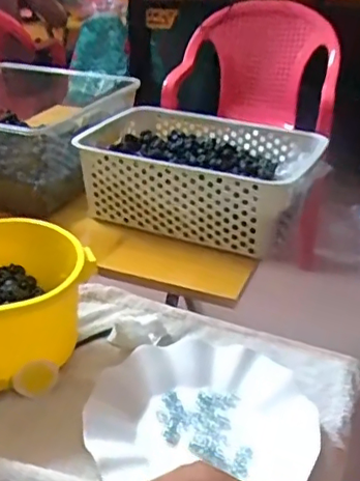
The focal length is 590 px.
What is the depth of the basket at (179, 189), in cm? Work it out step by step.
Edge pixels: (71, 142), (314, 181)
True size ≈ 35.2 cm
Size in the image = √((314 - 71)² + (181 - 142)²) = 246 px
Distance = focal length × true size / size in the image = 590 × 35.2 / 246 = 84.4 cm
